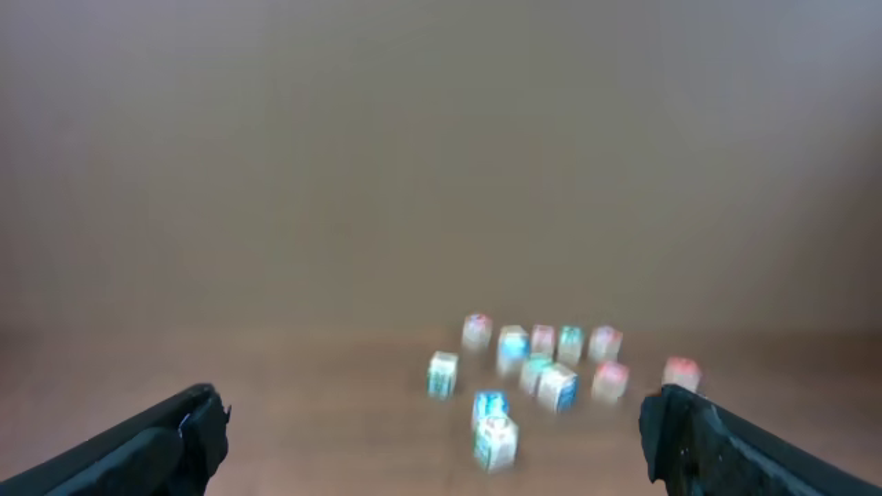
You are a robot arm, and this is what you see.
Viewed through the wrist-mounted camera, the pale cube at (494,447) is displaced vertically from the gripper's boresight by 27.4cm down.
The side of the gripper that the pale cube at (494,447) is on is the right.
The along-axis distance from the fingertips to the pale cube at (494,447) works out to 21.9cm.
